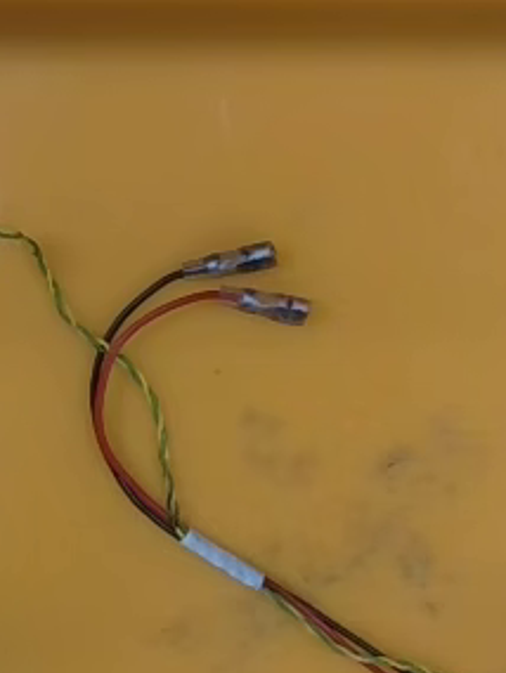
**Question:** I'm checking: the surface at (24, 464) further than 14 cm from the camera? (Y/N)
**Answer:** Y

**Question:** From the camera, how far is the surface at (150, 164)? Tell me briefly.
**Answer:** 22.5 cm from the camera.

**Question:** What's the spatial distance between the surface at (457, 74) and the surface at (308, 24)? Tell me briefly.
**Answer:** It's about 3.6 cm.

**Question:** Are the camera and the surface at (457, 74) separated by more than 52 cm? (Y/N)
**Answer:** N

**Question:** Depth to the surface at (308, 24), please. Tell me briefly.
**Answer:** Maybe 21.8 cm.

**Question:** the depth at the surface at (230, 331)? Tell me briefly.
**Answer:** It's roughly 23.1 cm from the lens.

**Question:** The surface at (183, 114) — depth? Tell me briefly.
**Answer:** Approximately 22.3 cm.

